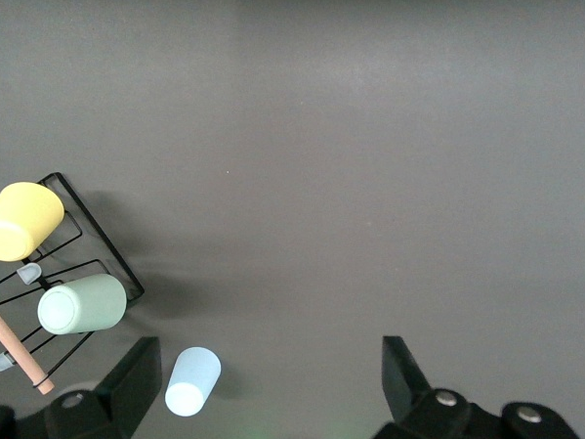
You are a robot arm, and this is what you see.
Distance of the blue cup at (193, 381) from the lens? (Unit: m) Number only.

0.558

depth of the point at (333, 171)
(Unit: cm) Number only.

55.8

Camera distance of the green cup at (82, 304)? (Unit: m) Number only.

0.445

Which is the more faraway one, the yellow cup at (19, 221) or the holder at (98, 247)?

holder

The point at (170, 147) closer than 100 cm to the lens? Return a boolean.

true

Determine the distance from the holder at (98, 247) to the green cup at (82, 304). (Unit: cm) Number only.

16.4

